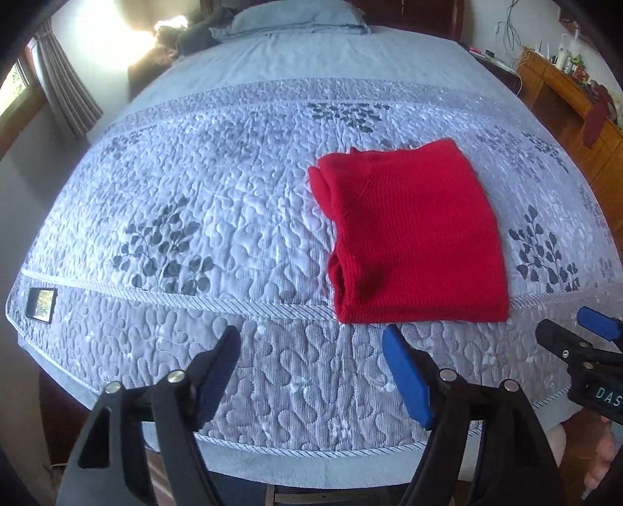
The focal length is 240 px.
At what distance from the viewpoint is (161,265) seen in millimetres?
283

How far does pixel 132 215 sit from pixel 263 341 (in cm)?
32.5

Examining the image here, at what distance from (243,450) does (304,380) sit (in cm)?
11.0

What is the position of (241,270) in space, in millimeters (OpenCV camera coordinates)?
(-84, 6, 279)

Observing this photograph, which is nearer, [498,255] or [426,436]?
[426,436]

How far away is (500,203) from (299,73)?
0.65 m

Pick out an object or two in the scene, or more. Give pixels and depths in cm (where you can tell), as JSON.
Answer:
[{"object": "quilted bed", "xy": [241, 217], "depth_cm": 31.8}, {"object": "pillow", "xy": [296, 17]}]

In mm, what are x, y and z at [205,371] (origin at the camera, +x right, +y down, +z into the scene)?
(-40, 40, 78)

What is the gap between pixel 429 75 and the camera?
540 mm

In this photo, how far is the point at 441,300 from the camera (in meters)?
0.23

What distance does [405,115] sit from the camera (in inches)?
17.00

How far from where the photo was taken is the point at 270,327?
0.808 feet

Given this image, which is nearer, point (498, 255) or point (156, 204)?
point (498, 255)

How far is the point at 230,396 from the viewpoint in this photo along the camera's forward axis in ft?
0.71

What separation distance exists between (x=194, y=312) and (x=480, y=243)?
1.136 feet

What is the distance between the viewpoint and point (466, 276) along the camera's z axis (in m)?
0.23

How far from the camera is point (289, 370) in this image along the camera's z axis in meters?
0.23
